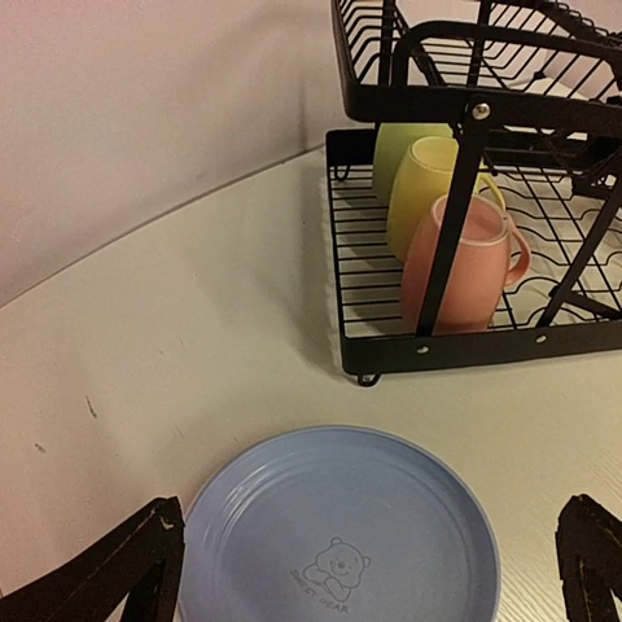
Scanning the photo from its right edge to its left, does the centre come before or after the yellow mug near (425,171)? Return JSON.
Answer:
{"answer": "after"}
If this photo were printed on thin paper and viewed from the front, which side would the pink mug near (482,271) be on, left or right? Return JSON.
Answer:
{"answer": "right"}
